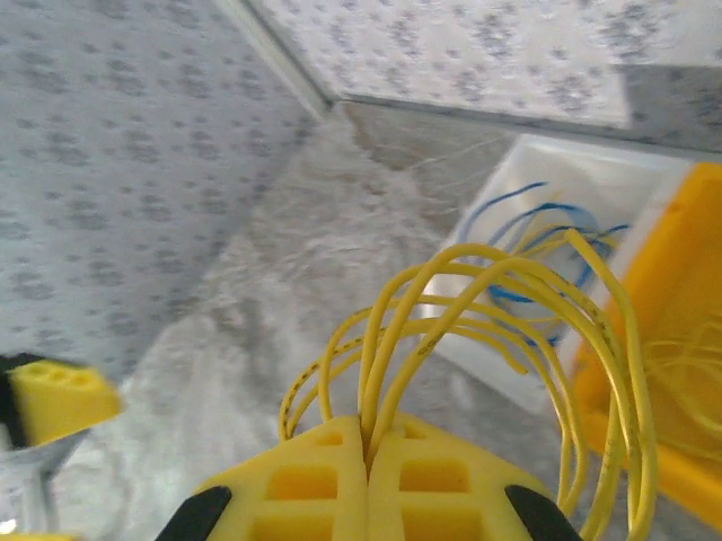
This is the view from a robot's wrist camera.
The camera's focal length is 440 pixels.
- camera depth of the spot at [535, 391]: 28.9 centimeters
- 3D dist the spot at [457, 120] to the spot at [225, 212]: 39.2 centimeters
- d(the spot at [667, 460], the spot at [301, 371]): 32.4 centimeters
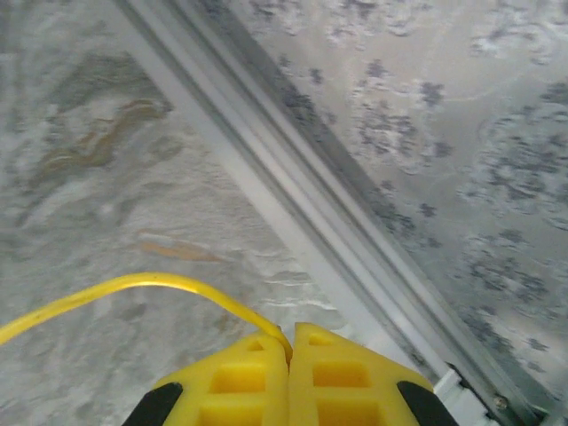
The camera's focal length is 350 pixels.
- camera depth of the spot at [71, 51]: 21.4 centimeters
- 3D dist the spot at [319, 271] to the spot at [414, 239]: 8.4 centimeters
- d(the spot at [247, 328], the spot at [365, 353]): 14.5 centimeters
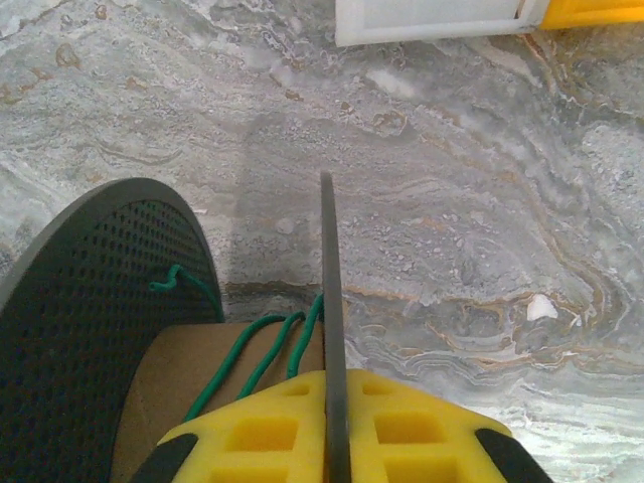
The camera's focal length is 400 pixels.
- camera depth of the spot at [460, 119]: 25.8 centimeters
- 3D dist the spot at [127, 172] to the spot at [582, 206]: 29.8 centimeters
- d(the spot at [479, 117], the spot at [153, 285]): 22.2 centimeters
